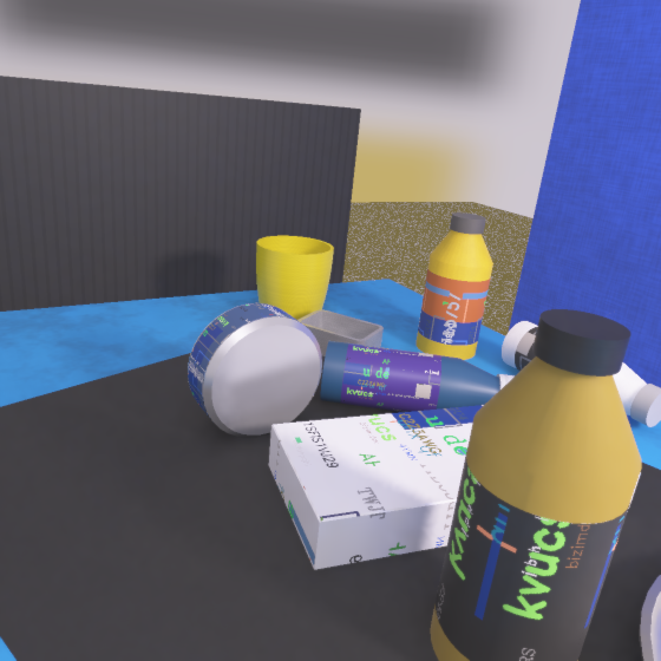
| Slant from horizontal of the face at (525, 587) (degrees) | 90 |
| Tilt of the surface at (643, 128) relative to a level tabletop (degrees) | 90 |
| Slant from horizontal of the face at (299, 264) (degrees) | 89 |
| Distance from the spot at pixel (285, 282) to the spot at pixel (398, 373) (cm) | 19 |
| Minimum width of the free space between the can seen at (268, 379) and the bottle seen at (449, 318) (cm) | 17 |
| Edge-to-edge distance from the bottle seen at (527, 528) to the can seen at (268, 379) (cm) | 16 |
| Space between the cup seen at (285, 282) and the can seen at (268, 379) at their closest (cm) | 15 |
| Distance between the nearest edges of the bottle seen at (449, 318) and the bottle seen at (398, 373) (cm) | 9 |
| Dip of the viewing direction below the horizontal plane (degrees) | 21 |
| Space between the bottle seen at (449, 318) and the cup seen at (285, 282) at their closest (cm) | 9 |
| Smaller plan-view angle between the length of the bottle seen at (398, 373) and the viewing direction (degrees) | 86 |
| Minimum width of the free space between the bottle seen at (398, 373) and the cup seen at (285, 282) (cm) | 12 |
